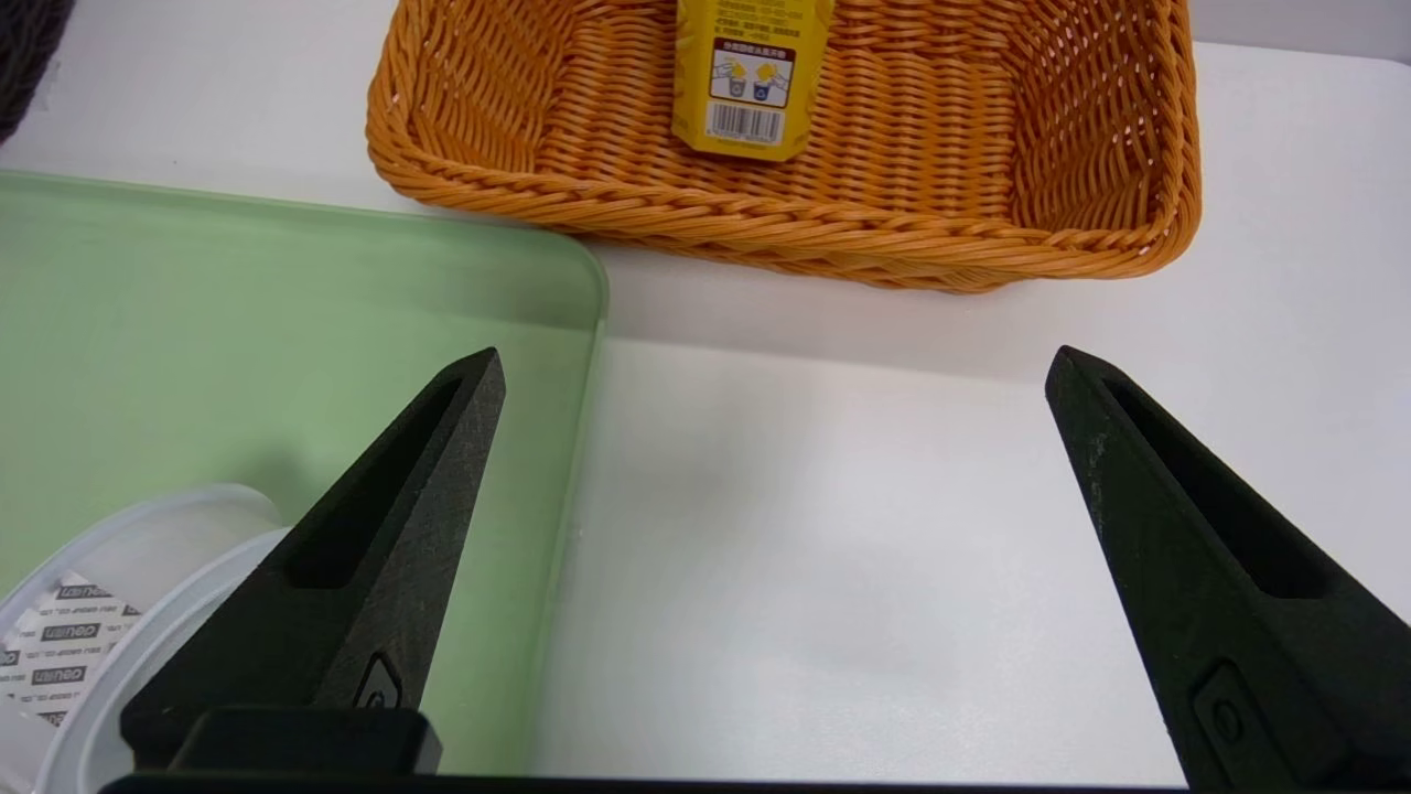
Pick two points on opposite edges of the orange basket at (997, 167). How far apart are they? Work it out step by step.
Actual span ~ 29.2 cm
Opposite edges: (369, 146), (1197, 146)
Span in pixels = 1197 - 369 = 828 px
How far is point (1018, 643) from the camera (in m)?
0.281
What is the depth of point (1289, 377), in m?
0.320
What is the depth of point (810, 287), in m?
0.333
